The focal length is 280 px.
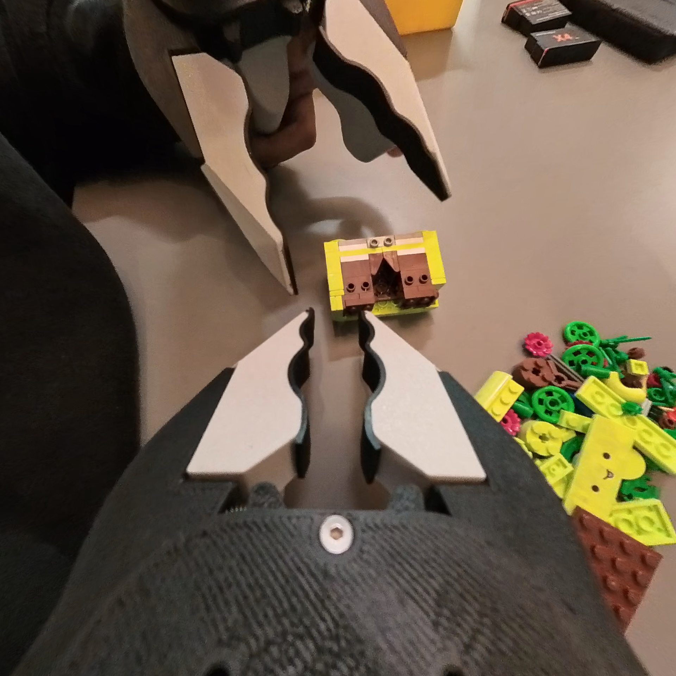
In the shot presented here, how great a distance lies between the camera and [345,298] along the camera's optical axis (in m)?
0.153

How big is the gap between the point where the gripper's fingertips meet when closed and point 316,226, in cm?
8.8

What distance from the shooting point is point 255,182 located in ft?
0.404

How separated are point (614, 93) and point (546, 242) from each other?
0.201 metres

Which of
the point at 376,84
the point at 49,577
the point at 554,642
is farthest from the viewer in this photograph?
the point at 376,84

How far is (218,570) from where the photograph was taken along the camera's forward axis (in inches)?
1.79

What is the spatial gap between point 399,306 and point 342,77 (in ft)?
0.379

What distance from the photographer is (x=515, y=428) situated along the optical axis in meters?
0.146

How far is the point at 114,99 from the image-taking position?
0.185m

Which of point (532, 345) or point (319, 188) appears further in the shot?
point (319, 188)

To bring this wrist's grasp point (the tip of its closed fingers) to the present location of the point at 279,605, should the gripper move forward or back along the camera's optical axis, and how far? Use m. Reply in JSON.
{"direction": "back", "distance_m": 0.111}

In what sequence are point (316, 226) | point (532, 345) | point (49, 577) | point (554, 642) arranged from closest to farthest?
point (554, 642), point (49, 577), point (532, 345), point (316, 226)

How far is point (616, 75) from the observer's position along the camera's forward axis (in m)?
0.270

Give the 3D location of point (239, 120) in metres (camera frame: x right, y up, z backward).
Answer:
(-0.041, 0.092, -0.120)

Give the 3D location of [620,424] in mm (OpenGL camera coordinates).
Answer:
(131, -40, -131)

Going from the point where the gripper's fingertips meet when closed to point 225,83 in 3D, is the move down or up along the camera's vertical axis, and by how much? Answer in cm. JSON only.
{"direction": "up", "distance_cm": 9.1}

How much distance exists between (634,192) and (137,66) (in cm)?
31.8

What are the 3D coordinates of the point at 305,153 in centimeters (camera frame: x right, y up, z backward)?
(-2.7, 15.4, -23.7)

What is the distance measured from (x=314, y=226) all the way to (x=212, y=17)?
110mm

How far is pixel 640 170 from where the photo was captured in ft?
0.728

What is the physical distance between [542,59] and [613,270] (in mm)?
238

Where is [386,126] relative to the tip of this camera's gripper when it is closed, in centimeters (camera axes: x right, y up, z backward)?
(2.4, 9.2, 1.0)

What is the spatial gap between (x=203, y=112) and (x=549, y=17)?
400 millimetres

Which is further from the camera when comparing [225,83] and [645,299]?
[645,299]

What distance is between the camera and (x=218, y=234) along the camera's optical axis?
20.6 centimetres

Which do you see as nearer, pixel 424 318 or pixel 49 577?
pixel 49 577

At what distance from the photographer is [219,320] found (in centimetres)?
17.9
